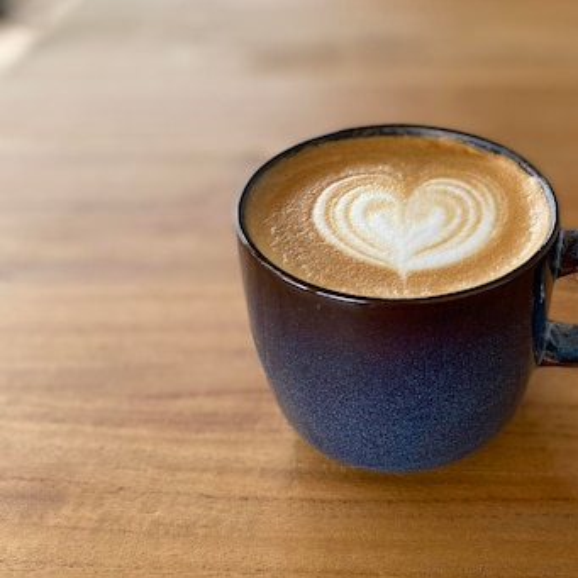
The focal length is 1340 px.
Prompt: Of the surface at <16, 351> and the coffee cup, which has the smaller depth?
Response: The coffee cup

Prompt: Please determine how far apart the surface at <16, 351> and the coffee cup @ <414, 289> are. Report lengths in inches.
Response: 6.0 inches

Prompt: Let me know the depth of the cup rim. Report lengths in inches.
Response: 16.2 inches

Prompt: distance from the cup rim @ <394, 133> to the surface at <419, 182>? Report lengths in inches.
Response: 0.9 inches

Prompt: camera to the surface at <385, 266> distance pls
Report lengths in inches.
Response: 14.4 inches

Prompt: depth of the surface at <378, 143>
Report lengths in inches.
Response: 16.1 inches

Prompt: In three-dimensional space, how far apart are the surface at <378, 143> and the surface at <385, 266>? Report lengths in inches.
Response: 2.2 inches

